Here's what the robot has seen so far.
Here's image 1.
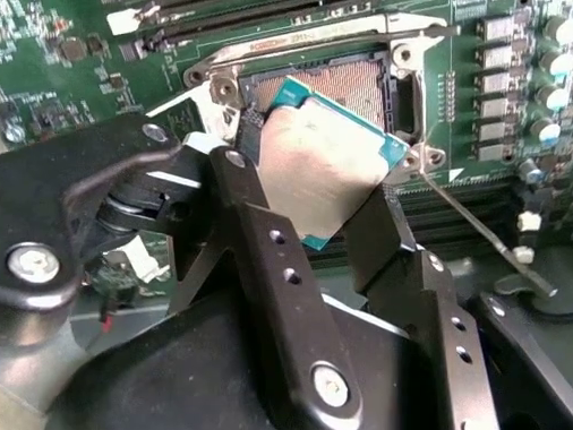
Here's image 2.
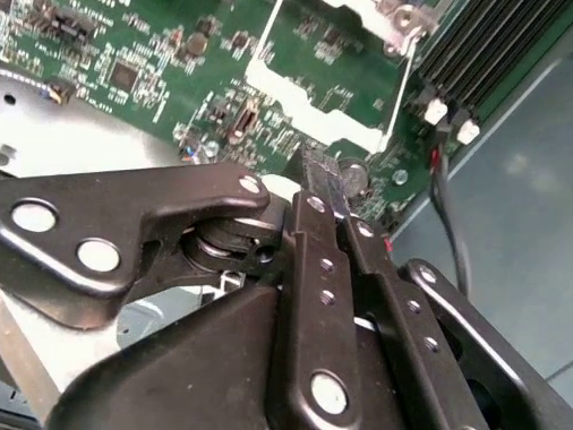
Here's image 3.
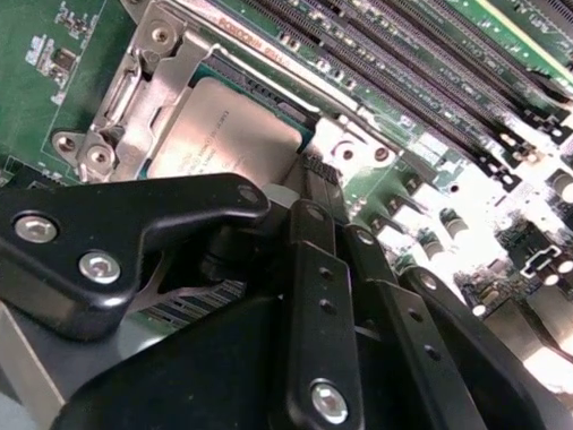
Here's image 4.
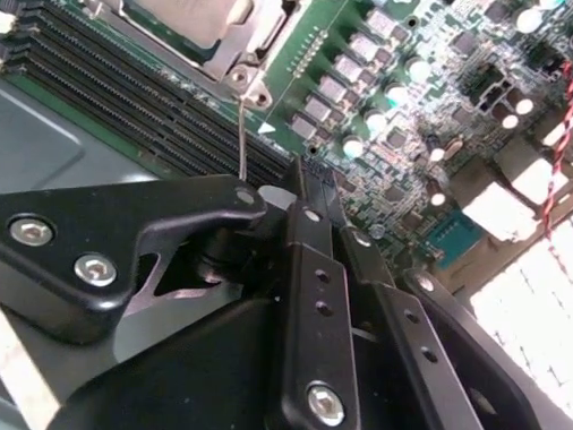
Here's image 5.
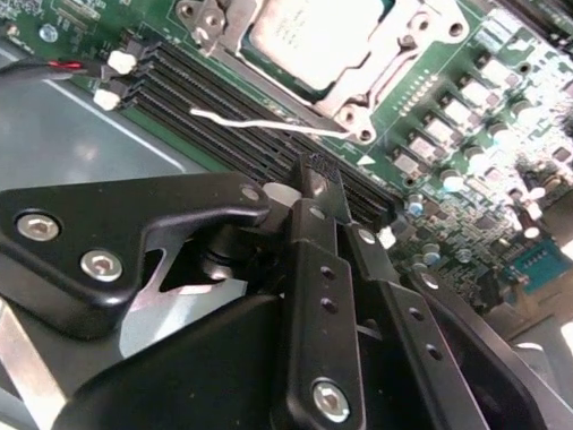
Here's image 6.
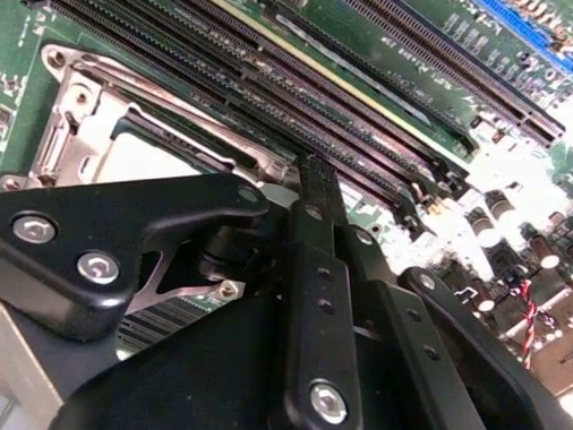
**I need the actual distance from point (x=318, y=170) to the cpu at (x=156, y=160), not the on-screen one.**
5.5cm

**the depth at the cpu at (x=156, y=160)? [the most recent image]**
15.1cm

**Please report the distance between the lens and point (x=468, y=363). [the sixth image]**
10.2cm

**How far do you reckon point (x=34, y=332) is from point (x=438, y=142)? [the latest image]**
12.1cm

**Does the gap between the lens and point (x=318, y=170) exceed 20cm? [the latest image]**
No

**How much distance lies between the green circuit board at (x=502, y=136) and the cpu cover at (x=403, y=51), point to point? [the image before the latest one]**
5.5cm

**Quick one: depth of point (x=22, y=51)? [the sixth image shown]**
14.0cm

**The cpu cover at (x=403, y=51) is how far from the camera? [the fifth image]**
17.8cm

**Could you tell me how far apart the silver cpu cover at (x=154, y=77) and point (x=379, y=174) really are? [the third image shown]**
8.4cm

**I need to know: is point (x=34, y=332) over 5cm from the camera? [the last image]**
Yes

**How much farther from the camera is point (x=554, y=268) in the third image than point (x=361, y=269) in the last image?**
6.4cm

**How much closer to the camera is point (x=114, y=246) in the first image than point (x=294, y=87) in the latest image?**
3.8cm

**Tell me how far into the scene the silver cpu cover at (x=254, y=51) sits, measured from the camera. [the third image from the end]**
18.1cm

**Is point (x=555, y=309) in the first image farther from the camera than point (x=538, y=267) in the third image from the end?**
Yes

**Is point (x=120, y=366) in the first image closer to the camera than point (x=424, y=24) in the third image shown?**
Yes

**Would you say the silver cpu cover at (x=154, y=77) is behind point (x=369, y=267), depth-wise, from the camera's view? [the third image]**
Yes

